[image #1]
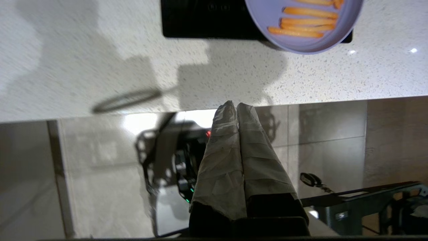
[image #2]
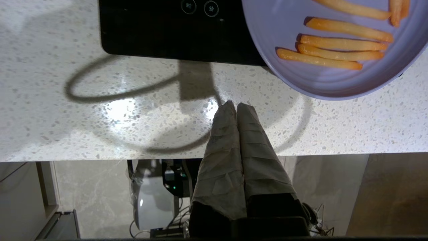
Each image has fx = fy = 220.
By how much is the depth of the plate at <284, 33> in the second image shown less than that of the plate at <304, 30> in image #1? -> 13.5 cm
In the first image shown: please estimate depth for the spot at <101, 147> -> 106.9 cm
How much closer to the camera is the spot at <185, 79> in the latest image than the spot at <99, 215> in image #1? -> 93.1 cm
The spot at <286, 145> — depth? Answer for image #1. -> 130.4 cm
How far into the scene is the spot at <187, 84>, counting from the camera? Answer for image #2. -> 21.0 cm
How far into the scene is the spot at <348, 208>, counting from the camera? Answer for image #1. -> 48.2 cm
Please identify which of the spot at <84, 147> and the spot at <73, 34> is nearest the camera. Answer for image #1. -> the spot at <73, 34>
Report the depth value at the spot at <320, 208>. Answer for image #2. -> 143.9 cm
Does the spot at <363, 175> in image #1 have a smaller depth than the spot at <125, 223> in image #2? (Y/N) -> N
